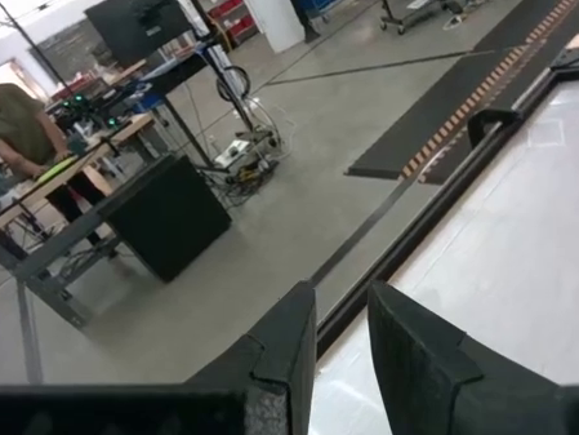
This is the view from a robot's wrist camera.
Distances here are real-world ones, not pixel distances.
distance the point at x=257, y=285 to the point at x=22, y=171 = 4.9ft
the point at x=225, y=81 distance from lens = 9.5ft
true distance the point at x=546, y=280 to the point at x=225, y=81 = 9.0ft
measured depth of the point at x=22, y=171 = 7.9ft
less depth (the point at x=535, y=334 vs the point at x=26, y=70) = the point at x=535, y=334
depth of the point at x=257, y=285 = 6.9ft
